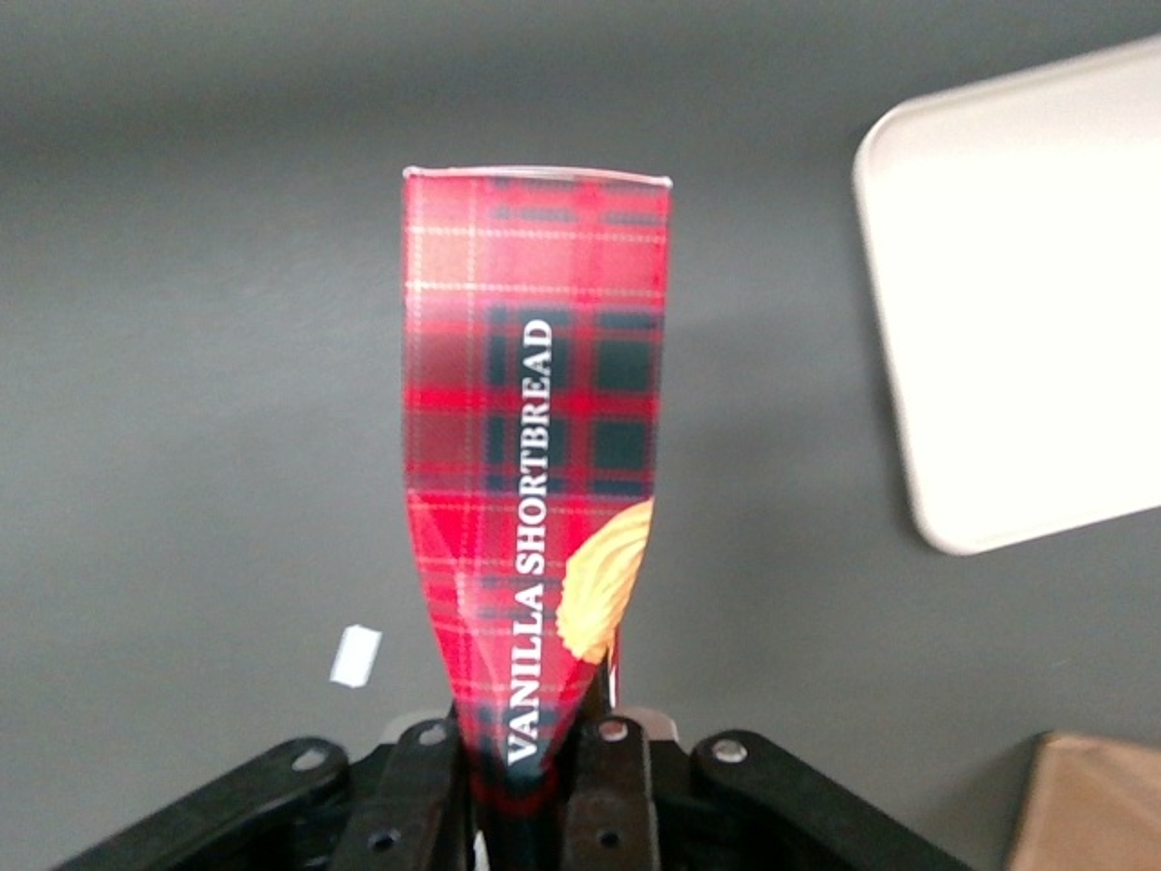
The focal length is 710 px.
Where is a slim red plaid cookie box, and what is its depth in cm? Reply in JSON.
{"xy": [534, 267], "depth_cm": 10.6}
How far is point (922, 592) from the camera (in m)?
0.44
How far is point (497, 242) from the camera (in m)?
0.11
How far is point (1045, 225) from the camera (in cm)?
40.8
